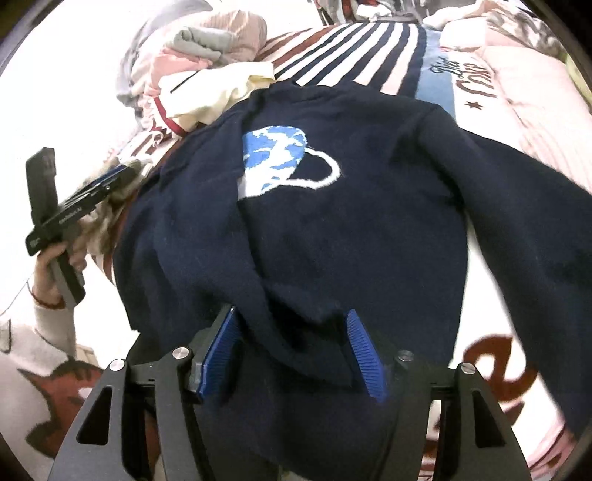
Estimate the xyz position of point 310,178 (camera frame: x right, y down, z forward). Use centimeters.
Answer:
(2.1, -7.4, 22.3)

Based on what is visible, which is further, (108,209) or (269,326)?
(108,209)

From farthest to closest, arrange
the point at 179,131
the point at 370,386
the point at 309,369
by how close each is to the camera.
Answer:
the point at 179,131 > the point at 309,369 > the point at 370,386

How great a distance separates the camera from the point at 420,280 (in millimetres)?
146

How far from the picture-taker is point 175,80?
400 millimetres

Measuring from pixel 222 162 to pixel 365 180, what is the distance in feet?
0.61

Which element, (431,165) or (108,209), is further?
(108,209)

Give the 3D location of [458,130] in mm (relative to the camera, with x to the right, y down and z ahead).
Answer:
(155, -112, 144)

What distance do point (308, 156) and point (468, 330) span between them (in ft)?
0.77

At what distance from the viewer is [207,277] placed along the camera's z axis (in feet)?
0.56

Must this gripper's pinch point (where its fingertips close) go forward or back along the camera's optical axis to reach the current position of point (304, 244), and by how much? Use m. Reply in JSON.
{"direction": "forward", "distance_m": 0.059}

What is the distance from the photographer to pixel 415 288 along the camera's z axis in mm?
145

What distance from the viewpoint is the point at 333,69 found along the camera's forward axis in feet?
1.31

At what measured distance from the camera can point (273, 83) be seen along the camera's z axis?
1.274ft

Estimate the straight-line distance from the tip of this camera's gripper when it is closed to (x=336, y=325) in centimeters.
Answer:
3.2

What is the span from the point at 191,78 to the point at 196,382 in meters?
0.63

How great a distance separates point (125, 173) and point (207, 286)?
17.7 cm

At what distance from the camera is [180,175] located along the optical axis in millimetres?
312

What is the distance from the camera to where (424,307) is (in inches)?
5.41

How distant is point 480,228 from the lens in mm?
135

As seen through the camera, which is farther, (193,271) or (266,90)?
(266,90)

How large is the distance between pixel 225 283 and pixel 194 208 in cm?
11.9

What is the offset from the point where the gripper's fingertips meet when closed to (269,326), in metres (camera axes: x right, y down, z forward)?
(-0.015, 0.012, 0.011)

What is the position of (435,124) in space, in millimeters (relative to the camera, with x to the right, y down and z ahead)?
(140, -123, 160)

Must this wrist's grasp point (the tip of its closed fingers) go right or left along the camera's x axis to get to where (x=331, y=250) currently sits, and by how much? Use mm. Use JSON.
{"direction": "right", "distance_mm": 31}

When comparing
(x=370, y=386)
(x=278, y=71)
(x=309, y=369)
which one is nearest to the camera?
(x=370, y=386)

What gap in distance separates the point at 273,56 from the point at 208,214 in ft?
2.59
